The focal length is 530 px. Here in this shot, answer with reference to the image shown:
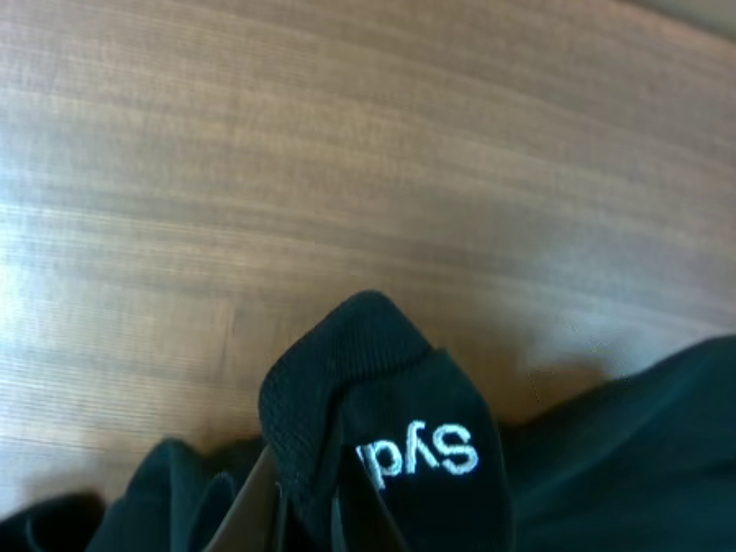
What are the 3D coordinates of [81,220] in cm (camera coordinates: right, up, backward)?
(-17.0, 3.3, -29.9)

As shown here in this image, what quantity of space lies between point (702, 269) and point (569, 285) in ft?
0.403

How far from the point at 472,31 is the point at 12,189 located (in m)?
0.322

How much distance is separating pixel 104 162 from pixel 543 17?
32.9 centimetres

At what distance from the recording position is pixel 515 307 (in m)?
0.388

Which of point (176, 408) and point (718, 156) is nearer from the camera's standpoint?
point (176, 408)

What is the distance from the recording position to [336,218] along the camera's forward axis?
1.146ft

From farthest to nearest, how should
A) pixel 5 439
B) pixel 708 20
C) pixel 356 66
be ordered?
pixel 708 20
pixel 356 66
pixel 5 439

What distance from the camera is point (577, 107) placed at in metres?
0.414

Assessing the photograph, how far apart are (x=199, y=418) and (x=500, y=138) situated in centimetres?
28.1

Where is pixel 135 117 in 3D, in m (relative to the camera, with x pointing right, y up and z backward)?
(-0.142, 0.097, -0.312)

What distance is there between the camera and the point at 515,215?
391 millimetres

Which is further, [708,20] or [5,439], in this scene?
[708,20]

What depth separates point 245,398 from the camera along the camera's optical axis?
324mm

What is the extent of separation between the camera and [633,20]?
43.4cm

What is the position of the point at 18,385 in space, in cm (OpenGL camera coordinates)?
(-19.9, -6.3, -28.3)

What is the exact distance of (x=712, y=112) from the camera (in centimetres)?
45.4

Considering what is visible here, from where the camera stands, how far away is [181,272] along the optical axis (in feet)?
1.036

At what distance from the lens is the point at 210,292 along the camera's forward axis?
0.321 m

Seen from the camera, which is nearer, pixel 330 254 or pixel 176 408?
pixel 176 408

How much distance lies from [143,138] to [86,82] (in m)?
0.046

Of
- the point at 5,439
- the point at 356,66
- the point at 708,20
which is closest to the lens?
the point at 5,439

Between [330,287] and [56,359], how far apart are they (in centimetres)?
17.0
